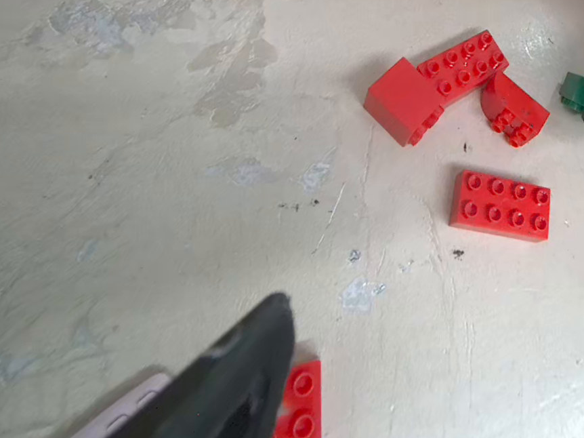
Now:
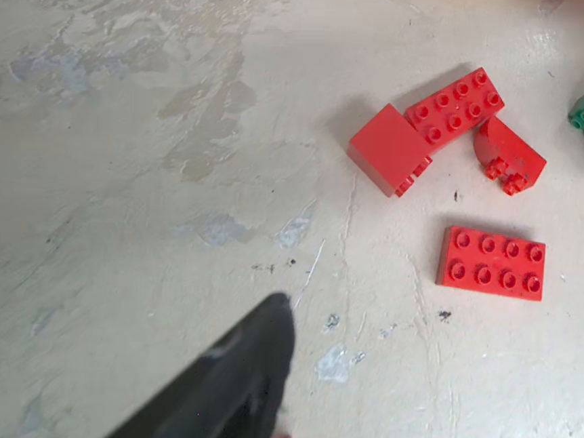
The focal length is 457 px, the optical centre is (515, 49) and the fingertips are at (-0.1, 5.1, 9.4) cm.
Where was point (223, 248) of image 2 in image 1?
[251, 188]
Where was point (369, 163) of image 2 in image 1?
[385, 113]
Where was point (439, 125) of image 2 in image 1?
[449, 79]
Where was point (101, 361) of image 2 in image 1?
[143, 285]
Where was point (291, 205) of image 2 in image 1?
[313, 151]
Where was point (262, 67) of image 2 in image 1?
[282, 27]
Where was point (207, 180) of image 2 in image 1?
[234, 126]
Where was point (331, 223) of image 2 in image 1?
[351, 168]
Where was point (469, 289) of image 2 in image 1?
[481, 227]
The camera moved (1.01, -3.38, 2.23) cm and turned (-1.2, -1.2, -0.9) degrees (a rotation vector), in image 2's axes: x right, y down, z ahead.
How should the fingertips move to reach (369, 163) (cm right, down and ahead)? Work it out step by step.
Match in image 1: (385, 113)
Lens distortion: small
Corrected for the turn = (385, 113) rotated by (1.2, 1.2, 0.9) degrees = (395, 101)
Shift in y = 101 - 163 = -62 px
Pixels from centre = 101 - 49 = 52 px
Depth = (focal length × move down - pixels from centre × move ahead) / shift = (457 × (-3.38) - 52 × 2.23) / (-62) = (-1544.66 - 115.96) / (-62) = -1660.62 / (-62) = 26.8 cm
Right of the camera ≈ -8.5 cm
Down from the camera ≈ 6.2 cm
Offset = (right, down, depth) - fingertips = (-8.5, 6.2, 26.8) - (-0.1, 5.1, 9.4) = (-8.4, 1.1, 17.4) cm
Between the fingers? no
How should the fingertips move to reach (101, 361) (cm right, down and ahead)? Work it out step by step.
Match in image 1: (143, 285)
Lens distortion: small
Corrected for the turn = (143, 285) rotated by (1.2, 1.2, 0.9) degrees = (159, 264)
Shift in y = 264 - 361 = -97 px
Pixels from centre = 264 - 49 = 215 px
Depth = (focal length × move down - pixels from centre × move ahead) / shift = (457 × (-3.38) - 215 × 2.23) / (-97) = (-1544.66 - 479.45) / (-97) = -2024.11 / (-97) = 20.9 cm
Right of the camera ≈ -19.0 cm
Down from the camera ≈ 13.5 cm
Offset = (right, down, depth) - fingertips = (-19.0, 13.5, 20.9) - (-0.1, 5.1, 9.4) = (-18.9, 8.4, 11.5) cm
Between the fingers? no
